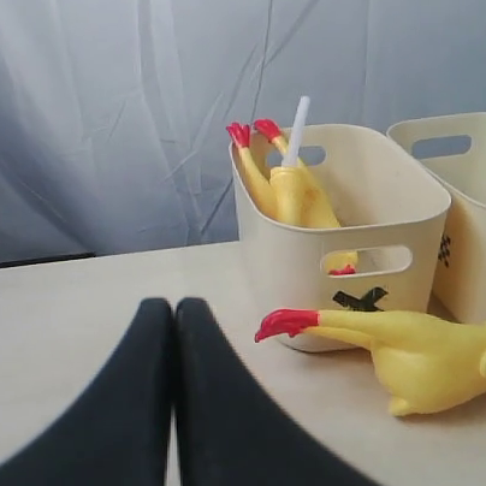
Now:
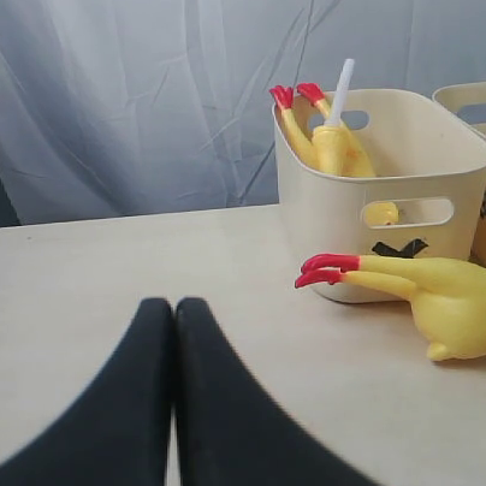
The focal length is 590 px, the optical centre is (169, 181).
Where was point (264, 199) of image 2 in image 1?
[225, 233]
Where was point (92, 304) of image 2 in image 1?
[45, 361]
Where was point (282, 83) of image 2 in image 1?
[239, 119]
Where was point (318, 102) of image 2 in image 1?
[275, 139]
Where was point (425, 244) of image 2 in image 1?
[385, 292]
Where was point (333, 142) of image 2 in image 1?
[291, 184]
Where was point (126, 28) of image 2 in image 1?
[80, 62]
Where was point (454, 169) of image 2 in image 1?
[411, 210]
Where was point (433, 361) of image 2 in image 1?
[396, 416]
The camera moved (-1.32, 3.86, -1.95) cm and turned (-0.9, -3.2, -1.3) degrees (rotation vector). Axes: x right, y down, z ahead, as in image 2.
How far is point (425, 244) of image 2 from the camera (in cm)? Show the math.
In image 1: (385, 292)
Lens distortion: small
Without the rotation = (385, 292) rotated by (0.9, 3.2, 1.3) degrees = (420, 290)
Shift in y = 290 − 244 = 46 px
Pixels from centre = 290 − 181 = 109 px
Depth = (focal length × move down − pixels from centre × move ahead) ÷ shift = (590 × 3.86 − 109 × (-1.95)) ÷ 46 = (2277.4 − (-212.55)) ÷ 46 = 2489.95 ÷ 46 = 54.1 cm
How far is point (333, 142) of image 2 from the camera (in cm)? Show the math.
In image 1: (291, 184)
Lens distortion: small
Without the rotation = (291, 184) rotated by (0.9, 3.2, 1.3) degrees = (326, 178)
Shift in y = 178 − 142 = 36 px
Pixels from centre = 178 − 181 = -3 px
Depth = (focal length × move down − pixels from centre × move ahead) ÷ shift = (590 × 3.86 − (-3) × (-1.95)) ÷ 36 = (2277.4 − 5.85) ÷ 36 = 2271.55 ÷ 36 = 63.1 cm
